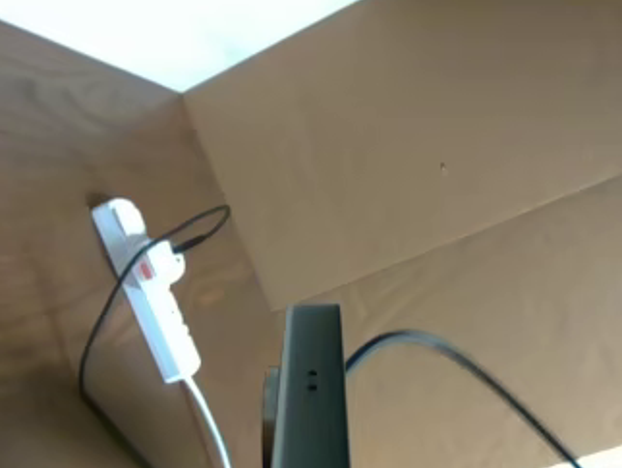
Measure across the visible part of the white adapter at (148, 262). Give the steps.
Physical size ≈ 20.7 cm
Opposite edges: (122, 200), (194, 373)
Apparent size = √((194 − 122)² + (373 − 200)²) = 187 px
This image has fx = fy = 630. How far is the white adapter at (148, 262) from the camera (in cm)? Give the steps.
Distance = focal length × physical size ÷ apparent size = 630 × 20.7 ÷ 187 = 69.7 cm
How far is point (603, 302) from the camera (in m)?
0.968
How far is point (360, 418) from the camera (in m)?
1.075
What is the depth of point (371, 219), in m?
1.039
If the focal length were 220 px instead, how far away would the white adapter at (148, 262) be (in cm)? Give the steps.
Distance = focal length × physical size ÷ apparent size = 220 × 20.7 ÷ 187 = 24.4 cm
